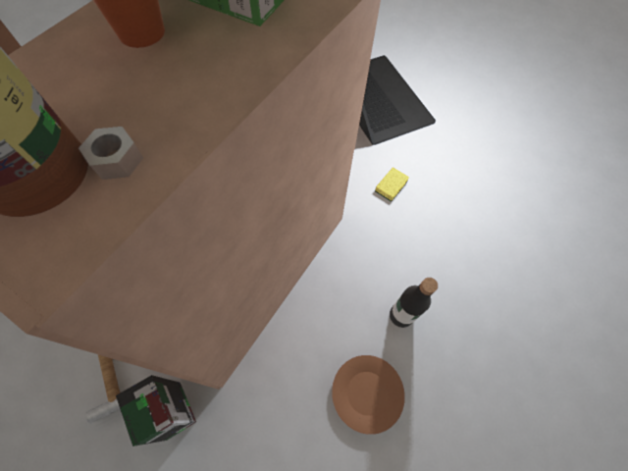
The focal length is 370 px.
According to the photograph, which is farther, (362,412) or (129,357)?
(362,412)

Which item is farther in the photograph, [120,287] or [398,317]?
[398,317]

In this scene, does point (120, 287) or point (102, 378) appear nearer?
point (120, 287)

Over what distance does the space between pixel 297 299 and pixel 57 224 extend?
0.651 m

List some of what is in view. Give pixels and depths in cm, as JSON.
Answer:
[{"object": "laptop", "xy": [391, 104], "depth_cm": 117.5}, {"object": "sponge", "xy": [392, 183], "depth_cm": 102.6}, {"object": "plate", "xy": [368, 394], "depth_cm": 80.5}, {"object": "bottle", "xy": [413, 302], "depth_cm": 73.5}]

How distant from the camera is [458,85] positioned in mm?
1235

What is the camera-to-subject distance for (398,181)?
103.0 centimetres

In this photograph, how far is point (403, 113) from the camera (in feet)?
3.807

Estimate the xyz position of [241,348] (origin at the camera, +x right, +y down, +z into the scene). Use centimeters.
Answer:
(-15.4, 24.2, 78.3)

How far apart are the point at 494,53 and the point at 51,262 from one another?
1491 millimetres

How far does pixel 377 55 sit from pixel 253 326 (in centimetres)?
104.1

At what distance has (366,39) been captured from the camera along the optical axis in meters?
0.501

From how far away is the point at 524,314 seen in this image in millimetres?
893

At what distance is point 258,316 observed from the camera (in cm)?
76.4

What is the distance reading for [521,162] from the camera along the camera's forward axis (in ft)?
3.598

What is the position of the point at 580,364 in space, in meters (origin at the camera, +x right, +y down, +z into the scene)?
(0.614, 0.297, 0.843)

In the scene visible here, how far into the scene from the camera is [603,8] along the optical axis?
143.4cm

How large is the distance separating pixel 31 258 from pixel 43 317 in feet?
0.167
